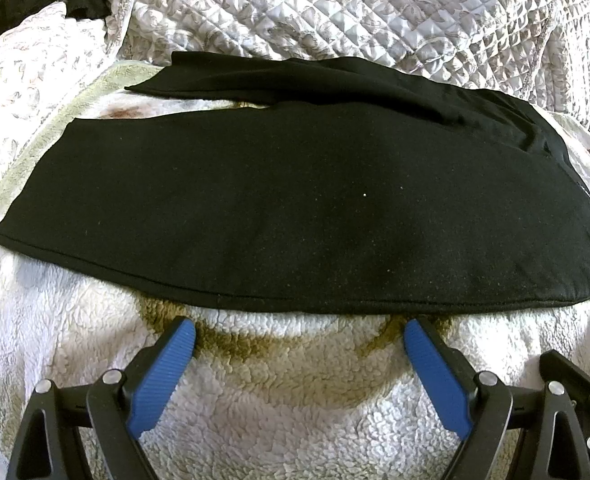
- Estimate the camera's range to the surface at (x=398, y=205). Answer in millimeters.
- It's about 144 mm away.
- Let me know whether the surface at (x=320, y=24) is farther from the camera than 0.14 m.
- yes
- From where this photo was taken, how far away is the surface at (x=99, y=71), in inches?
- Looks like 10.7 in.
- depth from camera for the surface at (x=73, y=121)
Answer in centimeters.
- 19.1 cm.
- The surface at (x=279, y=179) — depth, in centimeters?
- About 15.8 cm from the camera.
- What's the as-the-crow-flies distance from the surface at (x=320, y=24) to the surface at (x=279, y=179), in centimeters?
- Estimated: 33.1 cm.
